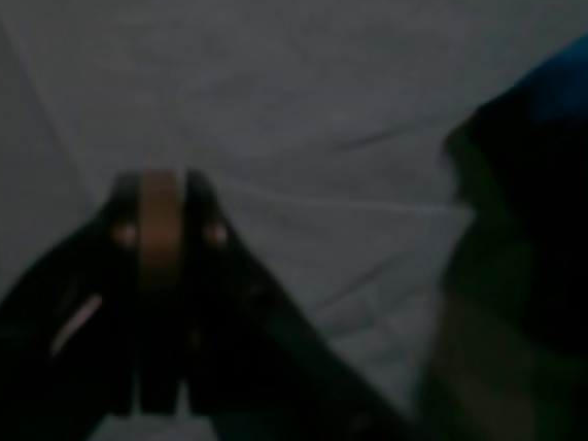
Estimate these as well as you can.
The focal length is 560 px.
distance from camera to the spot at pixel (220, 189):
21.6 cm
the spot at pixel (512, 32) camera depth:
23.8 cm
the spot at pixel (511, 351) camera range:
21.8 cm
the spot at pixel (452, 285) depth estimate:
21.9 cm
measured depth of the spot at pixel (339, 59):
23.0 cm
